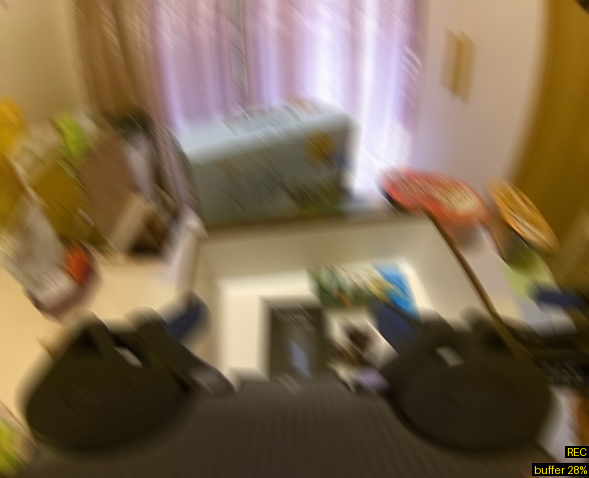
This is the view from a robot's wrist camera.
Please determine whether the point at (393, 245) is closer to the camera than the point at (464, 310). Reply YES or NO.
NO.
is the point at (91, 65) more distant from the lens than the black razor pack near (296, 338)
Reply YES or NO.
YES.
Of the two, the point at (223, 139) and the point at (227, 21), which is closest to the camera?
The point at (223, 139).
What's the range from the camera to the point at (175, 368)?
0.063 m.
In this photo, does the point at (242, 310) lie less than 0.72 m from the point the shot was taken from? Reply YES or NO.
YES.
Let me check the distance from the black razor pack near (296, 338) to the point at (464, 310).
0.219 m.
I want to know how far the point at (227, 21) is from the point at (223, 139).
1.016 m.
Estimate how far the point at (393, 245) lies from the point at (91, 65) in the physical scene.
1.767 m.
